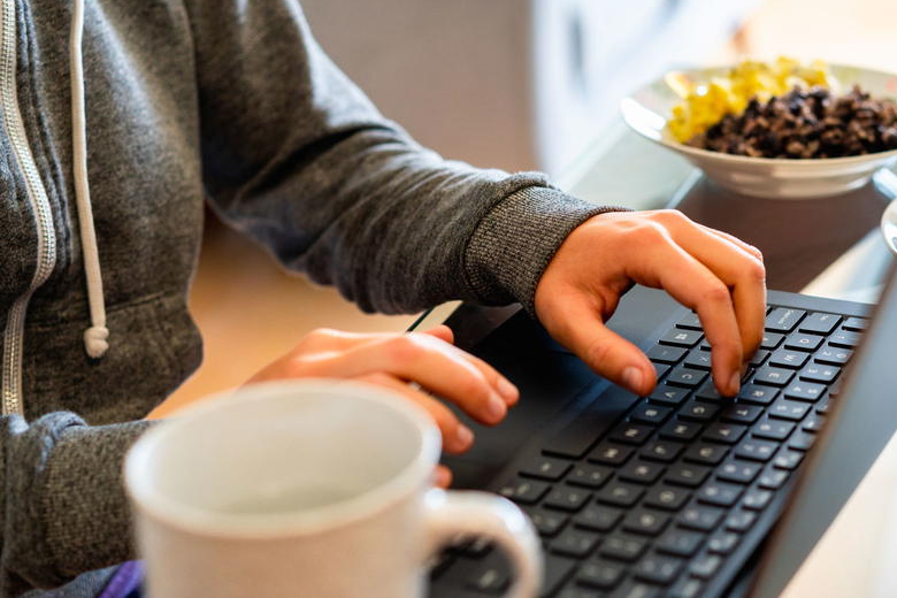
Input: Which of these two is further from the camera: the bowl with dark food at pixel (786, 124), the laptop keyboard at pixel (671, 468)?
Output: the bowl with dark food
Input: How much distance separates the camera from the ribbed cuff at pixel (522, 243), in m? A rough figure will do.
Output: about 1.10 meters
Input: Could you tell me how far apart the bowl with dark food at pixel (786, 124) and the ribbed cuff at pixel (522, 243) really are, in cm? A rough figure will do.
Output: about 30 centimeters
